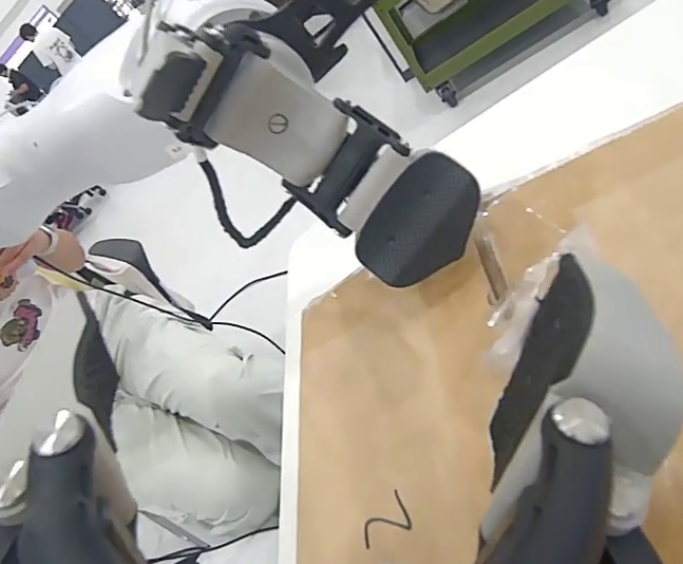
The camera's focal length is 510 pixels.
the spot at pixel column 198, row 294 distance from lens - 204.8 cm
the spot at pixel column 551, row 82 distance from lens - 52.7 cm
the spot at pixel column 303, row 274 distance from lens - 63.1 cm
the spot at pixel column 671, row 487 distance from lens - 14.0 cm
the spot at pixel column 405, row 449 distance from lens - 20.6 cm
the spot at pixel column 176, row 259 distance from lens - 238.5 cm
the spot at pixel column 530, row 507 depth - 7.0 cm
